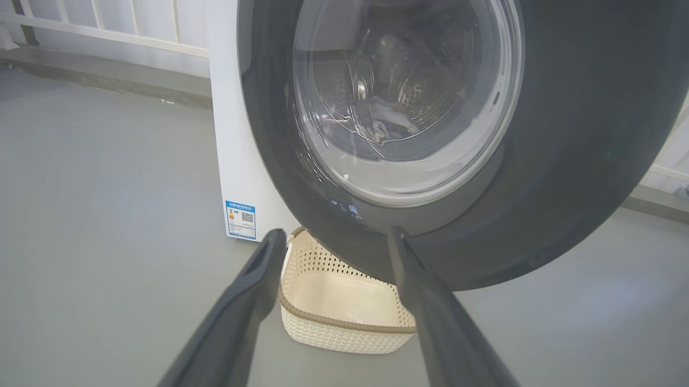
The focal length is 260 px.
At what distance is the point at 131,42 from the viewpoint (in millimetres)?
1125

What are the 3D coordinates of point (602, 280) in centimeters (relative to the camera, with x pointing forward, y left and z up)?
(78.3, -79.6, -28.3)

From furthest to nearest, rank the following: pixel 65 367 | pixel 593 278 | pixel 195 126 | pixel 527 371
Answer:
pixel 195 126
pixel 593 278
pixel 527 371
pixel 65 367

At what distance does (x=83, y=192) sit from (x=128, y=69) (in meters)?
0.827

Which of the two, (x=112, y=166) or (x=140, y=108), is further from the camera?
(x=140, y=108)

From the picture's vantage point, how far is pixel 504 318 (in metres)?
0.605

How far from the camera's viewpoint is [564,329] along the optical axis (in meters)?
0.610

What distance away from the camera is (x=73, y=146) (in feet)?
2.679

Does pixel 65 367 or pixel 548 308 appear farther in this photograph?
pixel 548 308

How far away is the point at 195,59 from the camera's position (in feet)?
3.841

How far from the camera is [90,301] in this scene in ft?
1.561

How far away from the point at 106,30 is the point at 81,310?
125.5 centimetres

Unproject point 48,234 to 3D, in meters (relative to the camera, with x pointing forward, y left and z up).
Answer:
(0.563, 0.670, -0.103)

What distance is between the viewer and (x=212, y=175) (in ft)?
2.746

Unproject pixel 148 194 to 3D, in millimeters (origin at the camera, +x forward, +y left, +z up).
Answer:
(726, 548, -16)

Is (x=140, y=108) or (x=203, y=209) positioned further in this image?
(x=140, y=108)

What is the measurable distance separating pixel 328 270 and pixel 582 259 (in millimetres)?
860

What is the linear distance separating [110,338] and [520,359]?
0.777 metres

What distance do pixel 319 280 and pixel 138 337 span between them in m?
0.349

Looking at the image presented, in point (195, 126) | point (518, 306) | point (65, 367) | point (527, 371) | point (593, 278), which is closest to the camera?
point (65, 367)

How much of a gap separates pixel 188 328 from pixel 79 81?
1.344 meters

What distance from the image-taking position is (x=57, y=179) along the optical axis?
0.694 m

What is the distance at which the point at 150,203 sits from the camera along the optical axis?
703 millimetres
